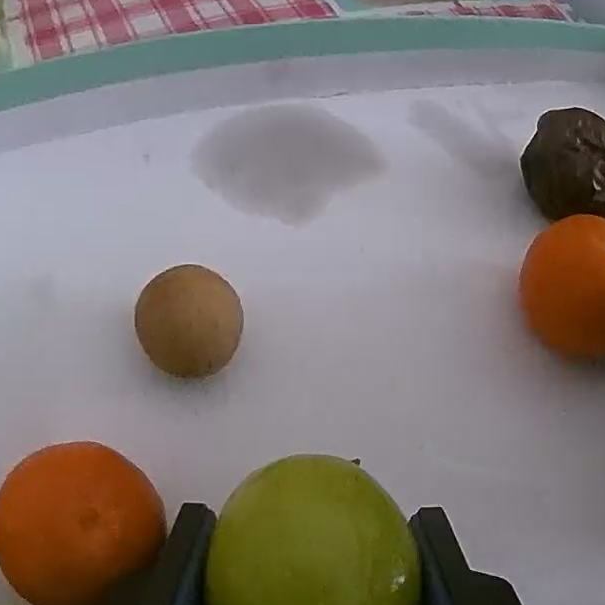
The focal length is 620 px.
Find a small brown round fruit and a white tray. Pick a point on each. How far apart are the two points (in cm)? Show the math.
Small brown round fruit: pixel (185, 317), depth ≈ 13.1 cm
White tray: pixel (41, 190), depth ≈ 16.8 cm
Offset in the image plane ≈ 6.7 cm
Depth offset = 16.8 − 13.1 = 3.7 cm
Straight-line distance = √(offset in the image plane² + depth offset²) = √(6.7² + 3.7²) = 7.7 cm
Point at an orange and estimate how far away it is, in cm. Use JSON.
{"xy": [74, 520], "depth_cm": 10.2}
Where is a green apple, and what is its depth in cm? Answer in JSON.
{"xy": [313, 570], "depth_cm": 9.0}
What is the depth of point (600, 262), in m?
0.141
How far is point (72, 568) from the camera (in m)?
0.100
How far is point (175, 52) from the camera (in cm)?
16.9
